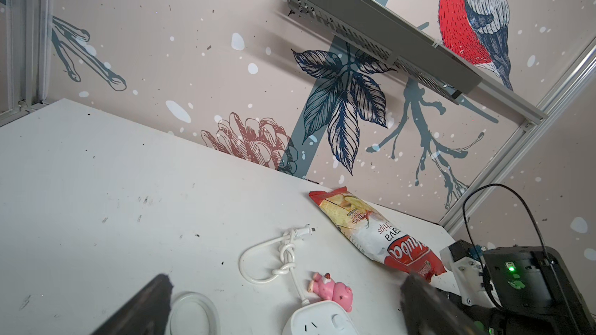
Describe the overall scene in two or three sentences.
A white tabletop holds a snack-style bag, a small pink toy figure, a bundled white cord and a white device, with dark blurry gripper fingers at the bottom edge. Black equipment with a green light stands on the right. Behind the table is a pale wall decorated with leaves, branches, a pinecone and a bird, with a long light-bar-like fixture at the top.
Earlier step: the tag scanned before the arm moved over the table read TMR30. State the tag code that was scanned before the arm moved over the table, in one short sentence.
The scanned tag code was TMR30.
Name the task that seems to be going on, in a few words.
Possibly picking up tabletop items; unclear
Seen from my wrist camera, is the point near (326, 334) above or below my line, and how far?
Aligning the fingers with the point near (326, 334), as seen in the wrist camera, takes a vertical move of 23.2 cm down.
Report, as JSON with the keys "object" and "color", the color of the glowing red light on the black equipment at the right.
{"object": "light on the black equipment", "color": "green, not red"}
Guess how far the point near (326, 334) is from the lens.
Looking through the camera, the point near (326, 334) is about 29.1 cm away.
